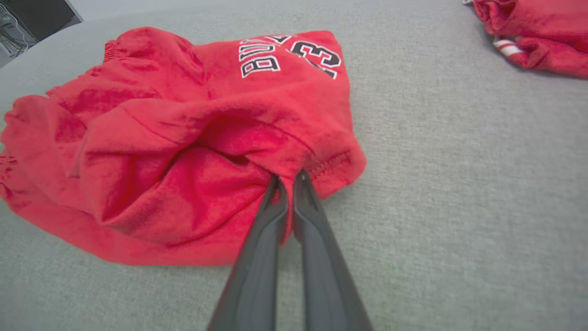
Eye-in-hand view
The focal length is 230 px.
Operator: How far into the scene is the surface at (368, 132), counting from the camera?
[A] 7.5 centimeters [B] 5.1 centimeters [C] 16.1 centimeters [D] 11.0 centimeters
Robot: [C] 16.1 centimeters
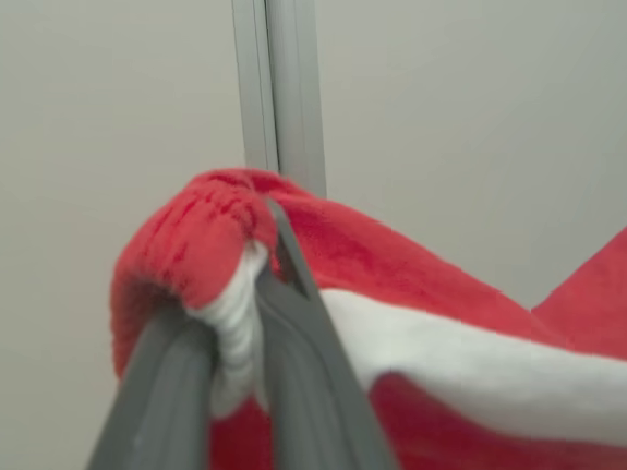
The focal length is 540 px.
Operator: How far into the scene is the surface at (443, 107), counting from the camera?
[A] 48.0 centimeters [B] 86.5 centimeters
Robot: [A] 48.0 centimeters
